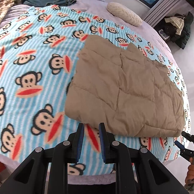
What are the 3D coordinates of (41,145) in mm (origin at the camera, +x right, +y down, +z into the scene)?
(-110, 97, 141)

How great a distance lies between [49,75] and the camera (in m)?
0.21

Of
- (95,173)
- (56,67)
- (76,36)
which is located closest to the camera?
(95,173)

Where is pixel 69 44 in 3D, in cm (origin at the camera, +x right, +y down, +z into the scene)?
(-9.2, -18.0, 27.1)

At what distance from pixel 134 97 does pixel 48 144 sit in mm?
221

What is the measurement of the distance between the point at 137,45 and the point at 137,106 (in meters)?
0.41

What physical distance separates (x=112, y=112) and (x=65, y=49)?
0.24m

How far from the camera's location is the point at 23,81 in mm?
175

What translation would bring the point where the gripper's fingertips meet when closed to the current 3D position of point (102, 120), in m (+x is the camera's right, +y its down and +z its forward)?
(0.018, 0.003, 0.045)

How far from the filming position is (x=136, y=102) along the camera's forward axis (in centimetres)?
21.1

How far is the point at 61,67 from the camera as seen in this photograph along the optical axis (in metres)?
0.23

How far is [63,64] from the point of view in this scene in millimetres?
237

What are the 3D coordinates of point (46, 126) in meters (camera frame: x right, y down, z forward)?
(-0.104, 0.060, 0.162)

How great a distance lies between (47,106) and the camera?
185 mm

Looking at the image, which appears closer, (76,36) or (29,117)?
(29,117)

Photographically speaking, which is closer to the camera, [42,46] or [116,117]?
[116,117]

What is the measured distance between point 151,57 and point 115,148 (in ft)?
1.89

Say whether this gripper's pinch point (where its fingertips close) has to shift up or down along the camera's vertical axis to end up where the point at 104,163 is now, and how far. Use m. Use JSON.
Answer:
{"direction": "down", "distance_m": 0.108}

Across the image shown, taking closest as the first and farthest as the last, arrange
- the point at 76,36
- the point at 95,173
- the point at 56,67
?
the point at 95,173
the point at 56,67
the point at 76,36

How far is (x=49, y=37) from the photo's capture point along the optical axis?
0.832 ft

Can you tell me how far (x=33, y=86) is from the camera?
0.19 m

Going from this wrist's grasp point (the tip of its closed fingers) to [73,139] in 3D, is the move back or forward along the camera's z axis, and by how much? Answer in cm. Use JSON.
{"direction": "back", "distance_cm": 5.2}

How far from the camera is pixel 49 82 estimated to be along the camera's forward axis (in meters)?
0.21

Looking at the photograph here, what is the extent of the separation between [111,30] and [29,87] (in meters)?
0.47

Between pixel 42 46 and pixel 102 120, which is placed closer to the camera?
pixel 102 120

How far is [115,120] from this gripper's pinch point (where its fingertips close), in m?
0.07

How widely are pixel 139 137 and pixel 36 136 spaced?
26.7 centimetres
